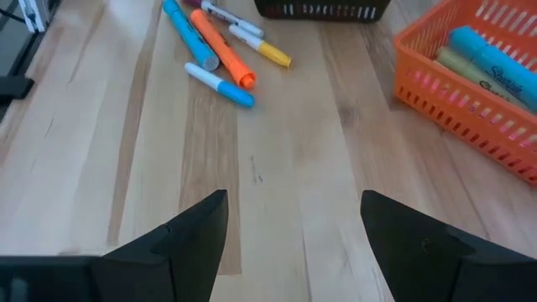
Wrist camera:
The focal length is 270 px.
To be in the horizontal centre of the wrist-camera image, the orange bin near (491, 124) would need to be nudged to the left.
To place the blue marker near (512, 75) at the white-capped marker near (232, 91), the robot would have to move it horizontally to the left in the image.
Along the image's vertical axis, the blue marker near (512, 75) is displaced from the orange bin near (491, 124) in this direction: up.
